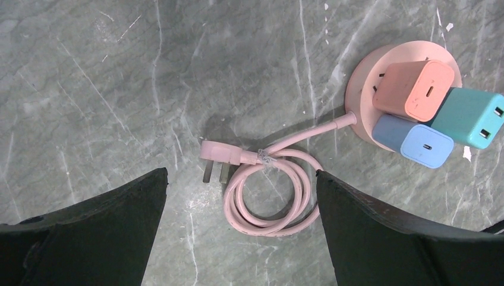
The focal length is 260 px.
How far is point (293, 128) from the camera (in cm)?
25.4
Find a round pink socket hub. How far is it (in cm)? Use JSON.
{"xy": [415, 50], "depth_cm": 21.9}
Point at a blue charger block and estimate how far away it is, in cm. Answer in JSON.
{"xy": [422, 144], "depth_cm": 19.5}
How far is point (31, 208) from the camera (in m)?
0.240
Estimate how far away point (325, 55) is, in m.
0.240
